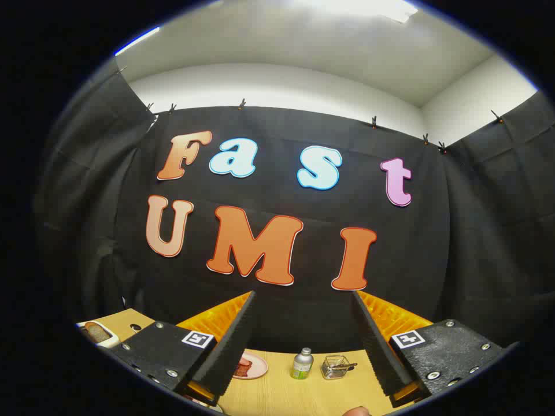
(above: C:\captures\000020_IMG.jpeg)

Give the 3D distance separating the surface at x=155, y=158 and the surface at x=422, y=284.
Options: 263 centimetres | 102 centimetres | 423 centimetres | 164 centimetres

164 centimetres

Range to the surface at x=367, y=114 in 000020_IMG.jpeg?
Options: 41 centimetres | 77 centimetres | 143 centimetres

143 centimetres

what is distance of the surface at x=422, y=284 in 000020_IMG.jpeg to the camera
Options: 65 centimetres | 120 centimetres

65 centimetres

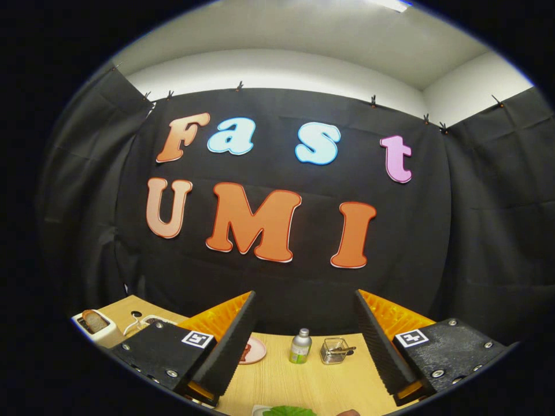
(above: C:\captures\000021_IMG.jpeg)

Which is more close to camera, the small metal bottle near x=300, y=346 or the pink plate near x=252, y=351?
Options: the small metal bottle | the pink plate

the small metal bottle

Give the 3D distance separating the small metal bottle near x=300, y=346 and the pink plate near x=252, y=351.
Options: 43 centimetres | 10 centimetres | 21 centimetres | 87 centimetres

21 centimetres

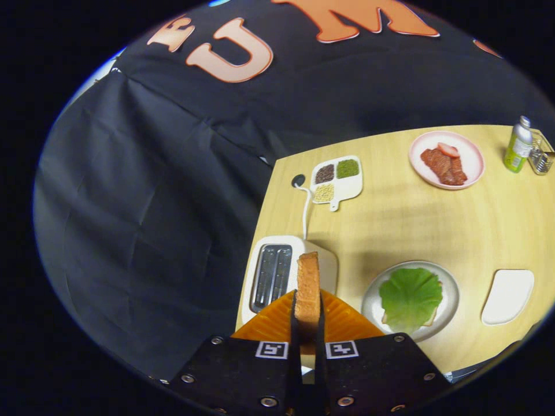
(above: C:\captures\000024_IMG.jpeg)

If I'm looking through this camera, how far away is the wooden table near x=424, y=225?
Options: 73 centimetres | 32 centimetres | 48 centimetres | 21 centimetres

32 centimetres

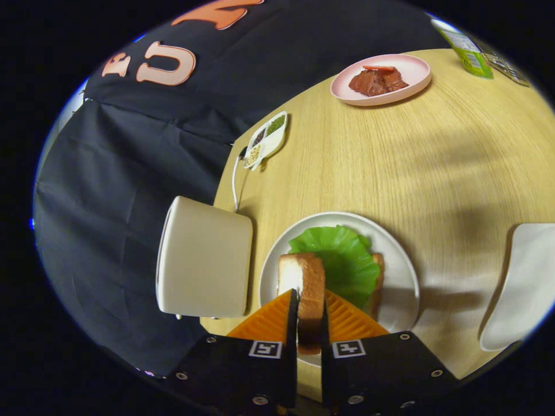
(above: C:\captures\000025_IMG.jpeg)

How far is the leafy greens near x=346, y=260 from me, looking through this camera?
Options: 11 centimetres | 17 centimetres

17 centimetres

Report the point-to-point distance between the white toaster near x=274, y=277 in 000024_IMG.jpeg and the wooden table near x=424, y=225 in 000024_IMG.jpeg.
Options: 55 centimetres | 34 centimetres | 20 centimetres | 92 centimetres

34 centimetres

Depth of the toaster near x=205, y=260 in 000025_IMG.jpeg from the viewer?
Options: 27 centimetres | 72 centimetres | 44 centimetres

27 centimetres

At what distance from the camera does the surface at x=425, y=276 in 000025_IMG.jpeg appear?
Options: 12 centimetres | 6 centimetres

12 centimetres

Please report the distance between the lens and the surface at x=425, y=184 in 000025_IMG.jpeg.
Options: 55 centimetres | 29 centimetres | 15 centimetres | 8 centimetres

15 centimetres

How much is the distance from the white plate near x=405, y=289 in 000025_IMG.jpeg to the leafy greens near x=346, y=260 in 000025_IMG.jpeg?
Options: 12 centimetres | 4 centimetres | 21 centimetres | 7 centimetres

7 centimetres

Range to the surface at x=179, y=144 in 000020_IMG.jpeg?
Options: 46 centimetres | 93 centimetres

93 centimetres

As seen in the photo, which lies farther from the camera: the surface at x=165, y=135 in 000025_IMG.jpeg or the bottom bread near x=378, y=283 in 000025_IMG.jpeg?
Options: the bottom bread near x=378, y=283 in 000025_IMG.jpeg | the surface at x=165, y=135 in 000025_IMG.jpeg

the surface at x=165, y=135 in 000025_IMG.jpeg

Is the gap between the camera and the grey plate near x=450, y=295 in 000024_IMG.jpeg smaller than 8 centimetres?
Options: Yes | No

No

